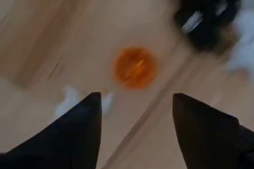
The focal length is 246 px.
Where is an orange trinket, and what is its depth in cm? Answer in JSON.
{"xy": [134, 67], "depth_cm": 13.6}
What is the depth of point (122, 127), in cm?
14.5
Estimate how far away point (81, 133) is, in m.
0.068
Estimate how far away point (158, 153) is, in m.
0.155
